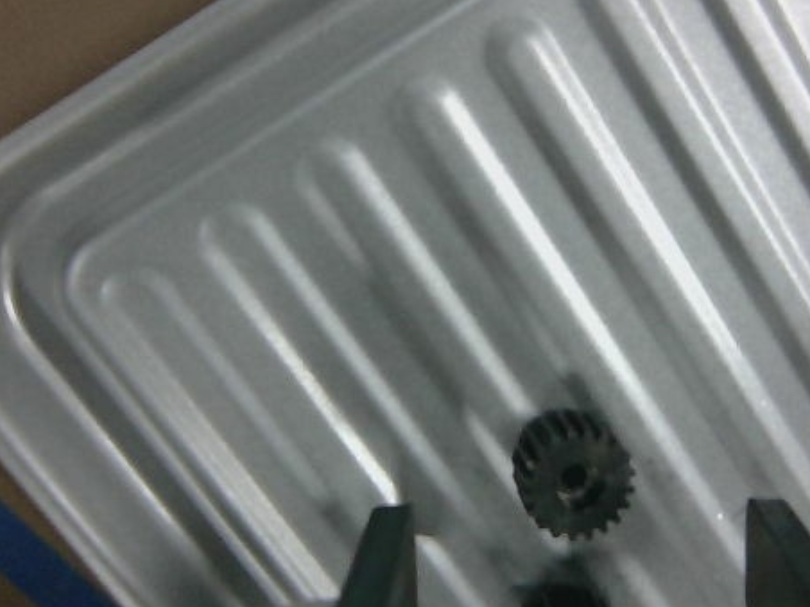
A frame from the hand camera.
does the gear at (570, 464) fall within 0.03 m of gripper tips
Yes.

